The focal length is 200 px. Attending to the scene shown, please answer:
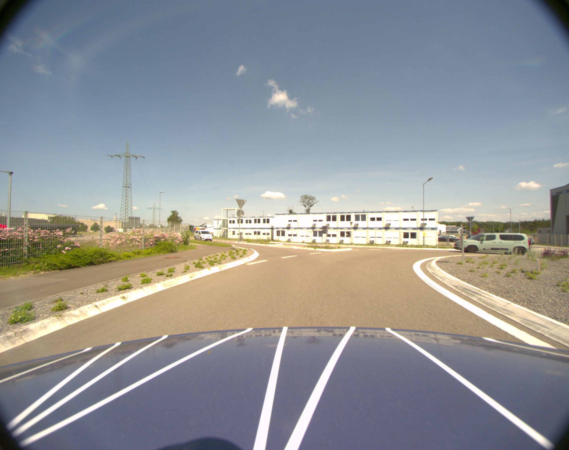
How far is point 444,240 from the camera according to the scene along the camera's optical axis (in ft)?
149

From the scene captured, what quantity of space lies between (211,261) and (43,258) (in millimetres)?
5861

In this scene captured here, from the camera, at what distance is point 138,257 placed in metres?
10.7

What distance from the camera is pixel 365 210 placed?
35.8 m

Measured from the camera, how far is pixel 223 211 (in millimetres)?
57228

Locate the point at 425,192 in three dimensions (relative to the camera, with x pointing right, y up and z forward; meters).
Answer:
(17.75, 4.39, 25.34)

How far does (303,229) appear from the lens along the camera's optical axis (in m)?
37.8

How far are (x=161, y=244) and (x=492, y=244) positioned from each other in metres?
25.2

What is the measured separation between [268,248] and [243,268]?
10.8 meters

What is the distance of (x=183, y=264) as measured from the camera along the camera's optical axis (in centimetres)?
950

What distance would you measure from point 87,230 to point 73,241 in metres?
0.69

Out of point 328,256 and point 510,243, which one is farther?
point 510,243

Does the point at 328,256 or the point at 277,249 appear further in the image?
the point at 277,249

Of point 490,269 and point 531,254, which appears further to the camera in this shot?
point 531,254

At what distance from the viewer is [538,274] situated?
5.50 m

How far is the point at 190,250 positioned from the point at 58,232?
26.6 feet

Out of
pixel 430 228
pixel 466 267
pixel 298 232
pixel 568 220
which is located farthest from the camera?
pixel 568 220

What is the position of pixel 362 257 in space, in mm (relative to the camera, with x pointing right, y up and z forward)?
(4971, -1911, 12827)

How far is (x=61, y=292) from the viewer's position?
5074mm

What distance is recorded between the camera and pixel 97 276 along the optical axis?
21.9ft

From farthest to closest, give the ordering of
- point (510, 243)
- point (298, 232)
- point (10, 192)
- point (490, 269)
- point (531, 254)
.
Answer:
point (298, 232), point (510, 243), point (10, 192), point (531, 254), point (490, 269)

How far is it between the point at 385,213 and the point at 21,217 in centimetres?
3632

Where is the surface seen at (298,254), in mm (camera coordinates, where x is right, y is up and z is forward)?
(936, -1966, 14636)
